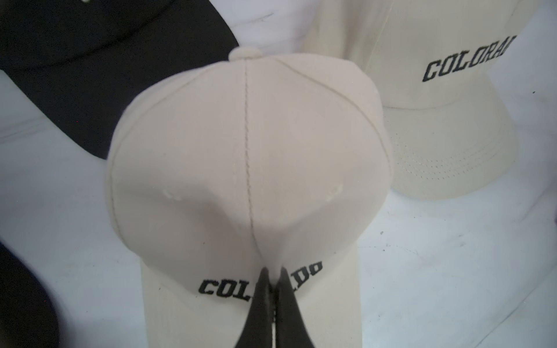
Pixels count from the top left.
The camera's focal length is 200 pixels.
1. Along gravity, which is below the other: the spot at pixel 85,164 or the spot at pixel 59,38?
the spot at pixel 85,164
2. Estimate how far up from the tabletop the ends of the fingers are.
6.7 centimeters
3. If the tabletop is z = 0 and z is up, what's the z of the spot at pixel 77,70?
2.3 centimeters
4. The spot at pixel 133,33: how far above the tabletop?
2.7 centimeters
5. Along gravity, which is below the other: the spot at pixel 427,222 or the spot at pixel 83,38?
the spot at pixel 427,222
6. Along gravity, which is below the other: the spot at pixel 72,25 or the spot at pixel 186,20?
the spot at pixel 186,20
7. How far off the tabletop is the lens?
17.0 centimeters
